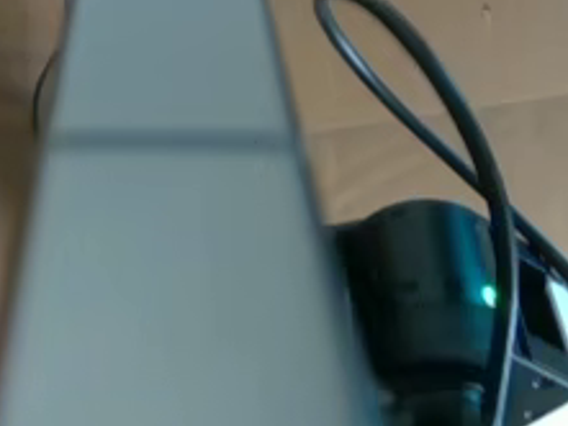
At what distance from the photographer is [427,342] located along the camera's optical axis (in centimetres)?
27.8

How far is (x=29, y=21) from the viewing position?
0.54 m

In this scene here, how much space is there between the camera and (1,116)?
47.6 centimetres

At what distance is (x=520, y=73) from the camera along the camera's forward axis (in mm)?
1048

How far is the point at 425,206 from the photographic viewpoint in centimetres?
32.0

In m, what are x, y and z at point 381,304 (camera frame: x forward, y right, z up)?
(0.293, 0.032, -0.030)

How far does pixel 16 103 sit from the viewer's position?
50.0 cm

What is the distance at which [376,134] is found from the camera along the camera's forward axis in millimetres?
1075

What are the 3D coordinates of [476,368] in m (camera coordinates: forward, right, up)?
(0.277, 0.059, -0.049)

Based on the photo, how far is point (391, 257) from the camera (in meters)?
0.30

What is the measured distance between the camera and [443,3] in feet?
3.43
